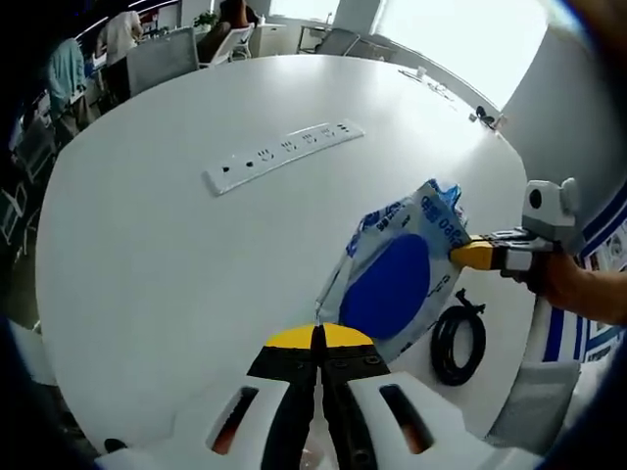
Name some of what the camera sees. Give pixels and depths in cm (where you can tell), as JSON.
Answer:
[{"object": "white table", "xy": [176, 255], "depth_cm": 18.7}, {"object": "black cable coil", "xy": [458, 344]}]

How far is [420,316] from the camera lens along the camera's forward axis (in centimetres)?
17.2

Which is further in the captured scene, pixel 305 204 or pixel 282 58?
pixel 282 58

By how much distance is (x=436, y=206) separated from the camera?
187 mm

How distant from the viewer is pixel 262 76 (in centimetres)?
44.8

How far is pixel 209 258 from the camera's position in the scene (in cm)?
19.5

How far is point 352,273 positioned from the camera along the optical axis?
0.159 m

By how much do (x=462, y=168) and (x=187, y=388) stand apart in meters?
0.651

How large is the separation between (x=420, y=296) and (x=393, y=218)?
79 millimetres

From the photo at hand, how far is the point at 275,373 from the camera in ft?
0.199

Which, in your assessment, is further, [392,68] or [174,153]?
[392,68]

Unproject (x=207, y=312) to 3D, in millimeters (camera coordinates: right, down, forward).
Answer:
(-108, 76, 168)

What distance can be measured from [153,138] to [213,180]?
0.205m

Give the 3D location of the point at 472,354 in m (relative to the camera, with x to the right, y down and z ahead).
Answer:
(0.214, 0.168, 0.190)

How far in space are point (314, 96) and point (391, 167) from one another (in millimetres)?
269

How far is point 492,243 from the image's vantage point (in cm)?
16.0

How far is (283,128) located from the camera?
324mm

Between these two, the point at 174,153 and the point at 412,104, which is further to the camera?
the point at 412,104
